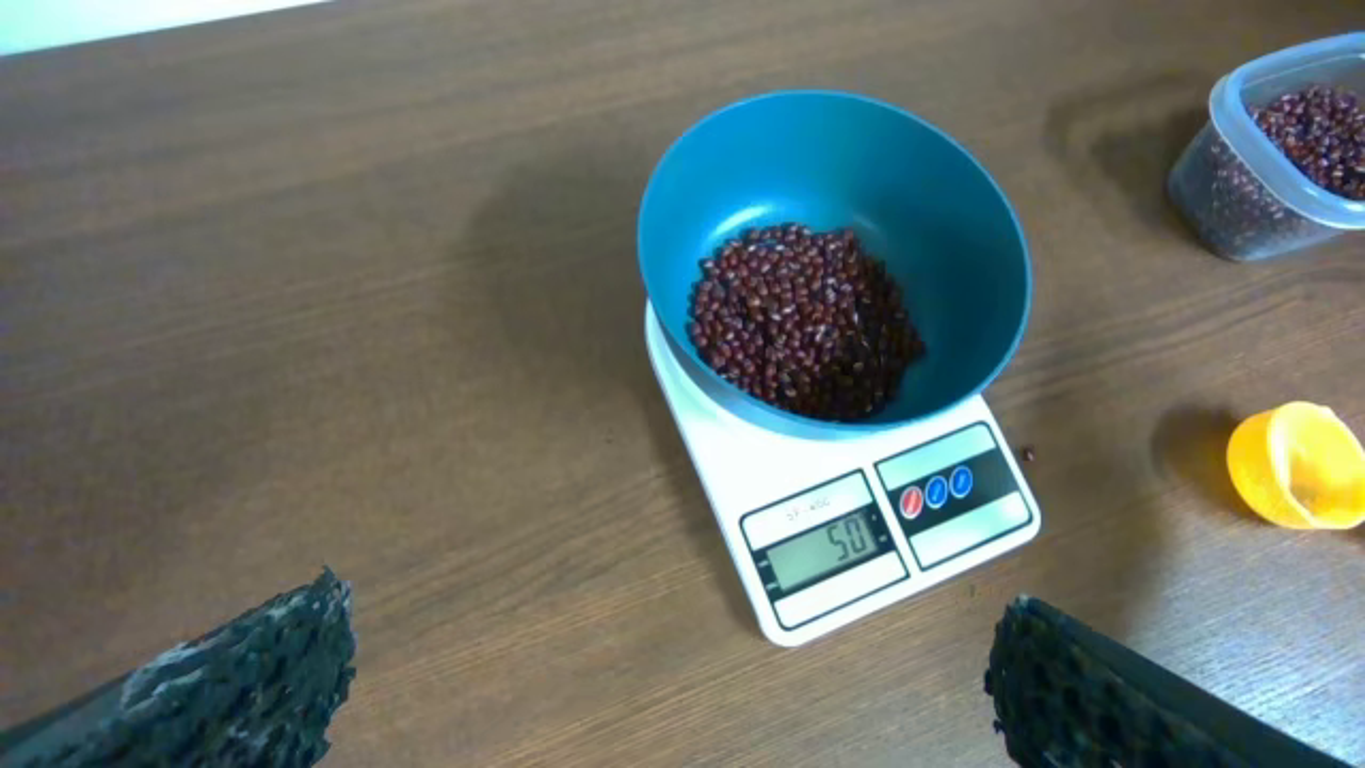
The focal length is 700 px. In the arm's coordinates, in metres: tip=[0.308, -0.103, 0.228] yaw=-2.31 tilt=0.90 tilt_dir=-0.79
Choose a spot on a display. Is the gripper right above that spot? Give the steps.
Display: pixel (832, 545)
Spot straight below the gripper: (644, 688)
Gap right in the picture ~ 0.086 m
Gap up in the picture ~ 0.063 m
Picture right, in the arm's axes = (cos(yaw), sin(yaw)) = (cos(-2.31), sin(-2.31)) = (-0.674, -0.739)
Picture up, in the arm's axes = (-sin(yaw), cos(yaw)) = (0.739, -0.674)
Move = gap right * picture right + gap up * picture up = 0.086 * (-0.674, -0.739) + 0.063 * (0.739, -0.674) = (-0.011, -0.106) m
Goal = tip + move = (0.308, -0.103) + (-0.011, -0.106) = (0.297, -0.209) m
Distance to move = sqrt((-0.011)**2 + (-0.106)**2) = 0.107 m
Lined up (within 0.02 m)? 0.107 >= 0.02, so no
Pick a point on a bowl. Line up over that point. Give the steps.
Bowl: pixel (822, 158)
Spot straight below the gripper: (644, 688)
Gap right in the picture ~ 0.079 m
Gap up in the picture ~ 0.246 m
Picture right, in the arm's axes = (cos(yaw), sin(yaw)) = (cos(-2.31), sin(-2.31)) = (-0.674, -0.739)
Picture up, in the arm's axes = (-sin(yaw), cos(yaw)) = (0.739, -0.674)
Move = gap right * picture right + gap up * picture up = 0.079 * (-0.674, -0.739) + 0.246 * (0.739, -0.674) = (0.129, -0.224) m
Goal = tip + move = (0.308, -0.103) + (0.129, -0.224) = (0.437, -0.327) m
Distance to move = sqrt(0.129**2 + (-0.224)**2) = 0.258 m
Lined up already (within 0.02 m)? 0.258 >= 0.02, so no
